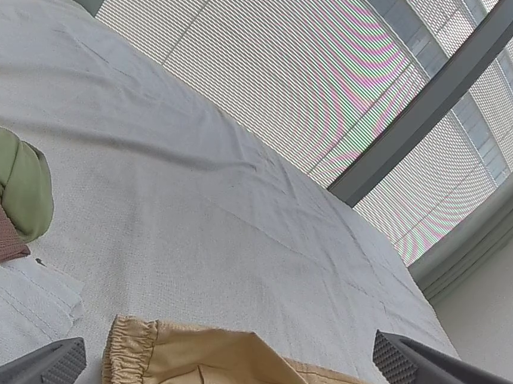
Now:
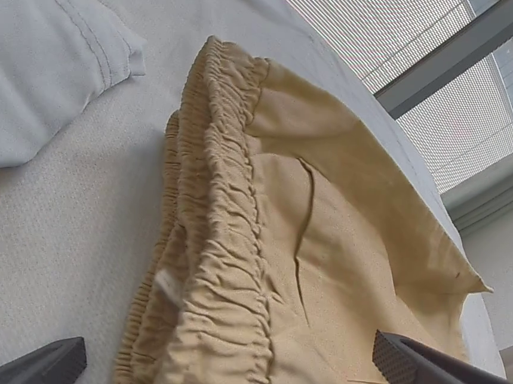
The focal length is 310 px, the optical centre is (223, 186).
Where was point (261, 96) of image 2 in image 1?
[153, 353]
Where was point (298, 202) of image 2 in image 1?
out of view
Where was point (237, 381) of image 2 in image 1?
out of view
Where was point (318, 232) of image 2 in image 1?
out of view
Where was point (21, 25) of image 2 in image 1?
out of view
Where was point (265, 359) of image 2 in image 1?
out of view
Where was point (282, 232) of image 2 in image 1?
out of view
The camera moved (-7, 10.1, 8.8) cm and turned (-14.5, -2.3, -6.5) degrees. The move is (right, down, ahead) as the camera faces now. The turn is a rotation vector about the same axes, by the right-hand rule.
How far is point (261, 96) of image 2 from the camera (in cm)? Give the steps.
In image 1: (153, 353)
Lens distortion: too large to triangulate
Estimated depth ≈ 14.2 cm
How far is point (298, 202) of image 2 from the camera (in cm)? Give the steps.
In image 1: out of view, so can't triangulate
Estimated depth ≈ 15.4 cm
